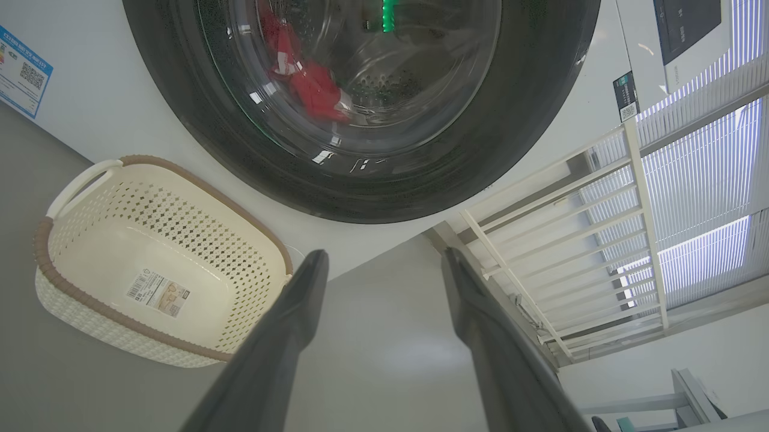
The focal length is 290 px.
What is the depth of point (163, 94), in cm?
33.3
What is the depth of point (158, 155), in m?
0.43
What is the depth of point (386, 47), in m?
0.42
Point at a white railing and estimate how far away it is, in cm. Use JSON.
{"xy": [644, 192], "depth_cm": 155.2}
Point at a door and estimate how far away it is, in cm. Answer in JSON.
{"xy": [528, 119], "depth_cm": 34.6}
